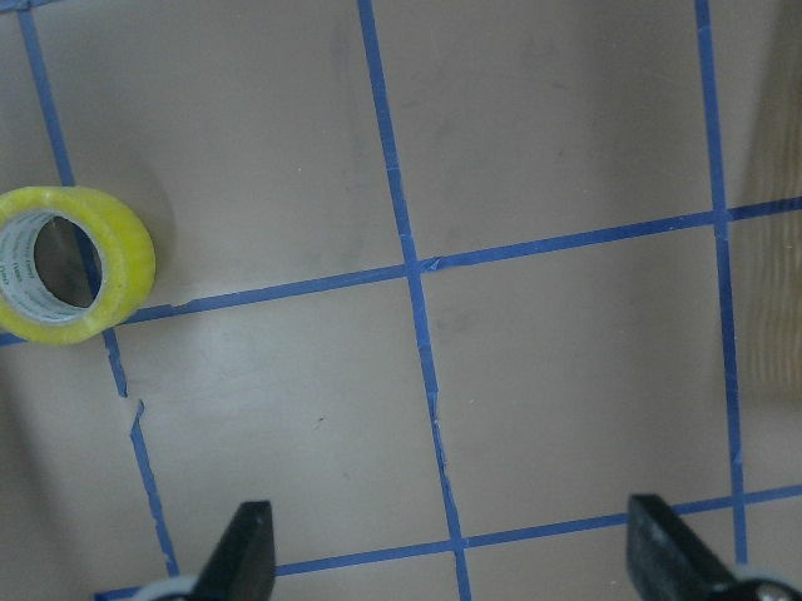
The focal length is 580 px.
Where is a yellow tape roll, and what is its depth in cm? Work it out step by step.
Position in the image: (34, 316)
Opposite edges: (77, 188), (77, 342)
Size in the image = 342 − 188 = 154 px
Real size ≈ 10.8 cm
Distance = focal length × real size / size in the image = 580 × 10.8 / 154 = 40.7 cm
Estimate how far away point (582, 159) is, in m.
0.436
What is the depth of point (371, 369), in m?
0.467
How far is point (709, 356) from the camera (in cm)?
46.5
